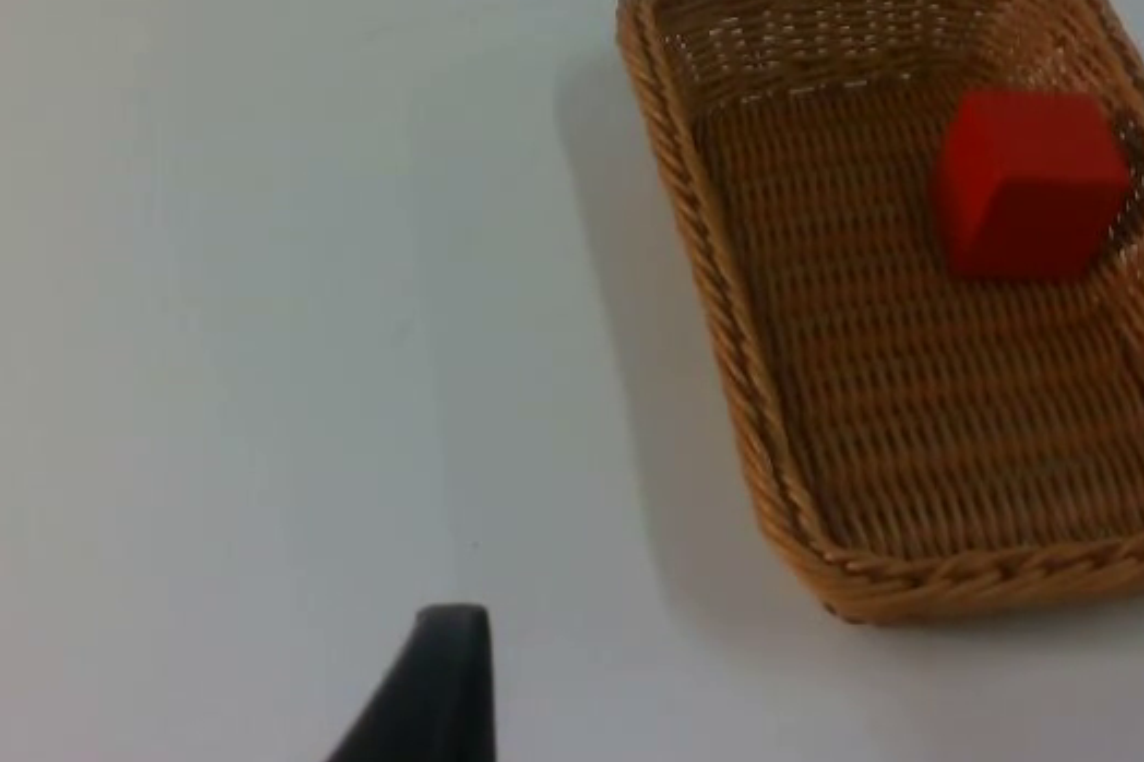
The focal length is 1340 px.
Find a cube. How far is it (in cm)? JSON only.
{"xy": [1025, 186], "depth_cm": 47.4}
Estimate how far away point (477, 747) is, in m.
0.13
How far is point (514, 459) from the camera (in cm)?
47.8
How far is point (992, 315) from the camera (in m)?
0.50
